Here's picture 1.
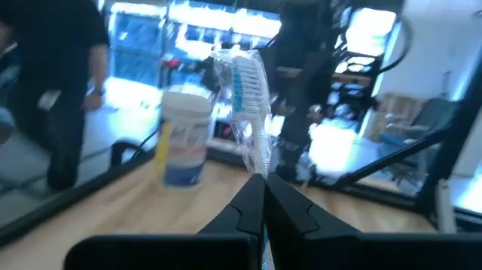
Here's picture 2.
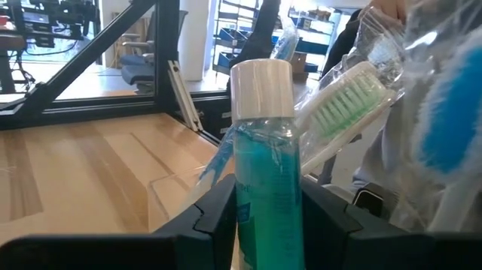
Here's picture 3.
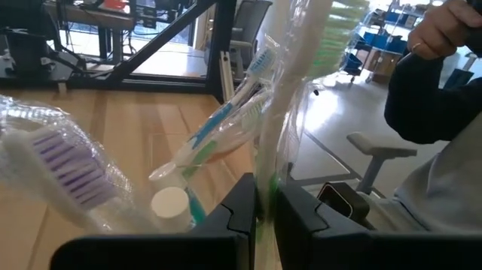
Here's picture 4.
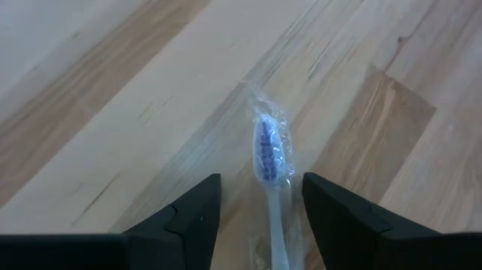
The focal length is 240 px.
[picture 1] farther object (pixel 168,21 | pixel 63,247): Pixel 168,21.
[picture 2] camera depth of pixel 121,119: 0.4 metres.
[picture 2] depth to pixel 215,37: 4.0 metres.
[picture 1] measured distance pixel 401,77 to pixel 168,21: 3.8 metres.
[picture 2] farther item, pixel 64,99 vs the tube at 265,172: Pixel 64,99.
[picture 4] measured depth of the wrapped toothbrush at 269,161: 0.1 metres.
